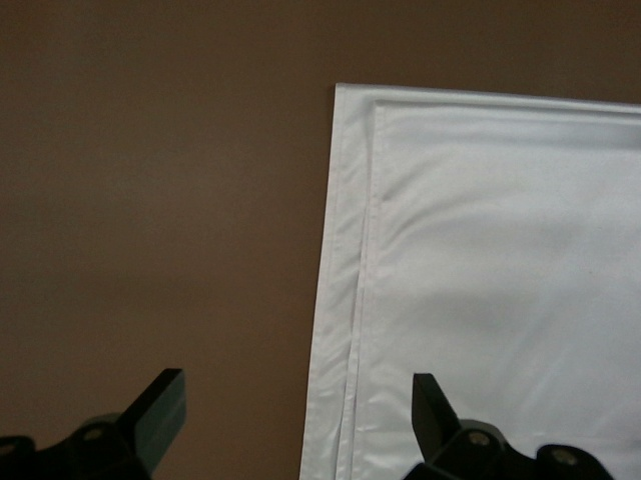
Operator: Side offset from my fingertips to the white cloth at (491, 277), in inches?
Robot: Right 7 inches
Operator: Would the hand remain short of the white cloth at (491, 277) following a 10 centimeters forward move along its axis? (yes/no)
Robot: Yes
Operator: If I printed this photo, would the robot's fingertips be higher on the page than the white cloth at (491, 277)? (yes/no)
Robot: No
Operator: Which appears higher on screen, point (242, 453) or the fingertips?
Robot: The fingertips
